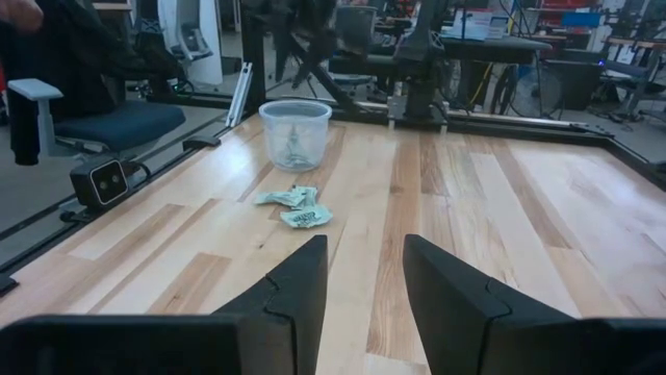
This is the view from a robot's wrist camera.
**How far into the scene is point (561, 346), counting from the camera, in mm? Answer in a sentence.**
The z-distance from the camera to point (561, 346) is 43 millimeters.

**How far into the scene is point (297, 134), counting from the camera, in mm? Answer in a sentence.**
The z-distance from the camera to point (297, 134) is 465 millimeters.

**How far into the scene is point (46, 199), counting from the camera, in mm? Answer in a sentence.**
The z-distance from the camera to point (46, 199) is 1897 millimeters.

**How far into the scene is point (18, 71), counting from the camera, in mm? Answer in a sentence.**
The z-distance from the camera to point (18, 71) is 1153 millimeters.

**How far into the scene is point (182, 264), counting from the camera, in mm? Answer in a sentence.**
The z-distance from the camera to point (182, 264) is 315 millimeters.

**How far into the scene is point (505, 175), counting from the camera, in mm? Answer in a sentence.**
The z-distance from the camera to point (505, 175) is 522 millimeters.

